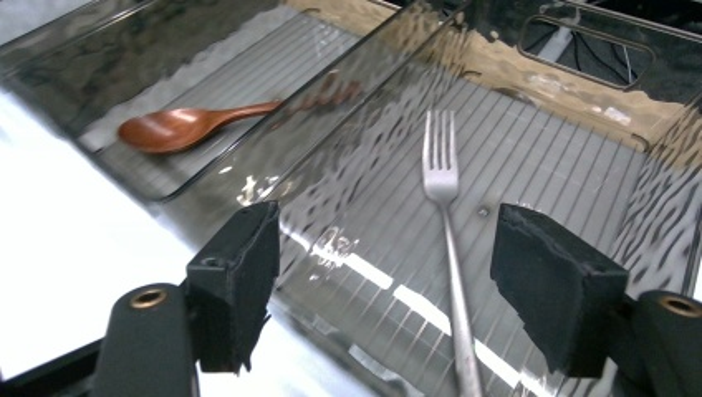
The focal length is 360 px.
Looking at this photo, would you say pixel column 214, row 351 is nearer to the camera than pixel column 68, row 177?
yes

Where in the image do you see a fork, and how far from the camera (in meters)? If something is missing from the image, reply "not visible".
column 444, row 177, 0.243 m

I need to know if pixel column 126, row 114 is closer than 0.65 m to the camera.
yes

